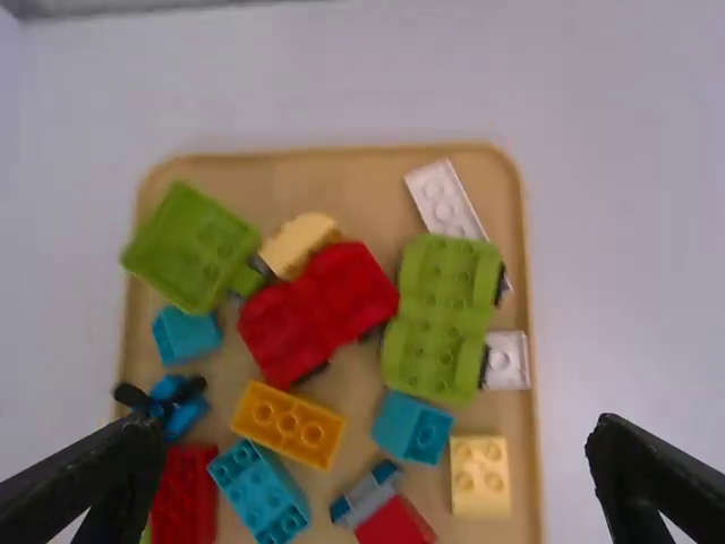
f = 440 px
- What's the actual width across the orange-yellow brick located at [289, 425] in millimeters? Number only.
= 34
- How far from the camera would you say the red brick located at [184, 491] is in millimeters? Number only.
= 264
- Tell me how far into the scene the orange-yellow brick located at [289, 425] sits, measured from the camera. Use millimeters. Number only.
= 263
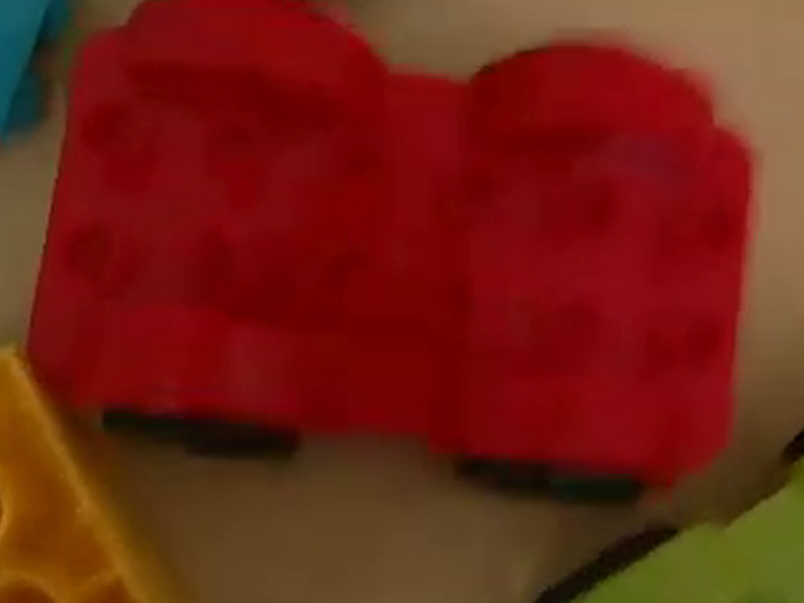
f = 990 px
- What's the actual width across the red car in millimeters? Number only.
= 51
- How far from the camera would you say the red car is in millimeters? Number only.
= 131
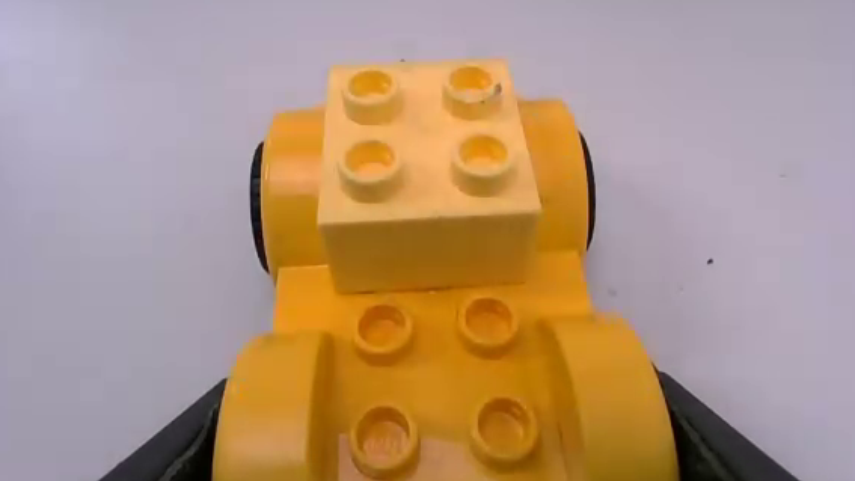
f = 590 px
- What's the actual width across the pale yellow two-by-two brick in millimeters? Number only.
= 31
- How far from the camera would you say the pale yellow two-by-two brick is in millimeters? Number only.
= 82
